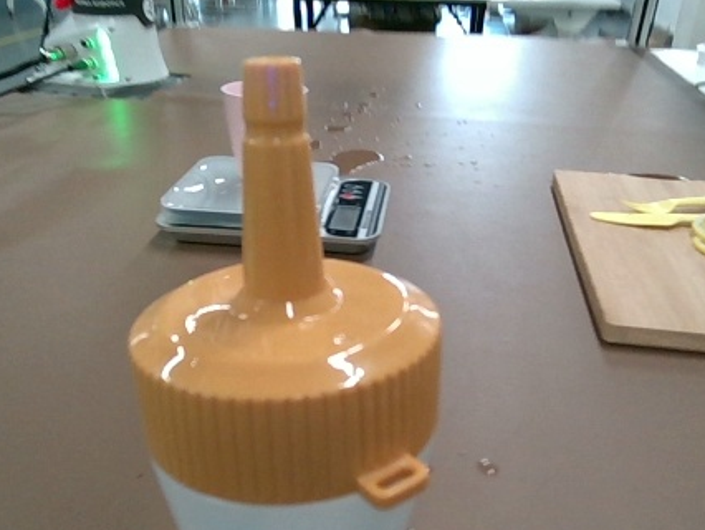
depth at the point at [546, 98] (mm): 1108
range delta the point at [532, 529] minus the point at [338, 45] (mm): -1210
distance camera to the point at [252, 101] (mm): 85
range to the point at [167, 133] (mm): 884
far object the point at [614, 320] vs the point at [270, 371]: point at [614, 320]
